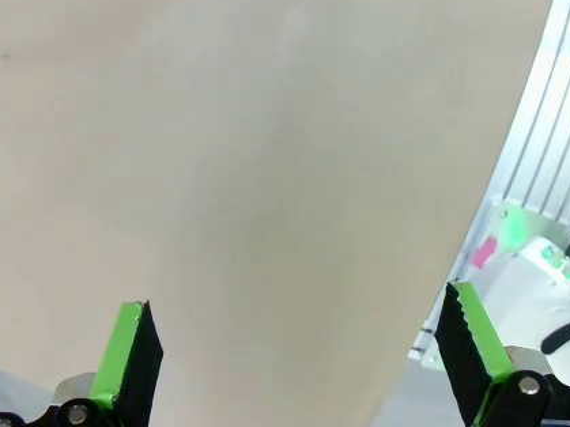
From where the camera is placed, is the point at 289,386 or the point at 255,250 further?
the point at 289,386

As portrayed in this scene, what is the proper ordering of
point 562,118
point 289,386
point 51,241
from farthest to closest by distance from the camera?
point 562,118
point 289,386
point 51,241

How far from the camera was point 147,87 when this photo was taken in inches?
14.94

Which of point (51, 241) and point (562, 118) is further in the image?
point (562, 118)

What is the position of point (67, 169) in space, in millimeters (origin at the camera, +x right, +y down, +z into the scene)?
(-188, -37, 397)

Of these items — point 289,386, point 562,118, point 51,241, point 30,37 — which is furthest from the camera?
point 562,118

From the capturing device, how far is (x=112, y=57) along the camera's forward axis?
1.216ft

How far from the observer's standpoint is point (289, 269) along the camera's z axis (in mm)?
431

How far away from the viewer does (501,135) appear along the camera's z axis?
15.79 inches

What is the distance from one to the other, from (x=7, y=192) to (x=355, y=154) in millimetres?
313

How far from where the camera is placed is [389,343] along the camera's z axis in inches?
18.06

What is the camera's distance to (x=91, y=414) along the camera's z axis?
0.091m

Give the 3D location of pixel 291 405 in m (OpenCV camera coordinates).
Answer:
(0.008, 0.196, 0.478)

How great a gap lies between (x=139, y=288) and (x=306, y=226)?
162mm

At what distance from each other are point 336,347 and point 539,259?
0.926ft

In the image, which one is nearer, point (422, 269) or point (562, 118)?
point (422, 269)

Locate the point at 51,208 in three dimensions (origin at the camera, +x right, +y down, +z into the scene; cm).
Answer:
(-20.9, -0.2, 40.7)

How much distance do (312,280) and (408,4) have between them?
250mm

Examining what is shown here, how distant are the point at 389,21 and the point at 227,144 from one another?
16.6 cm

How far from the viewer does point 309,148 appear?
1.311 feet

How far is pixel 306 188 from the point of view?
41.0 cm

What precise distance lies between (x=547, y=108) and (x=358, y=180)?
0.306 metres

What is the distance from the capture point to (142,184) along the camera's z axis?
404mm
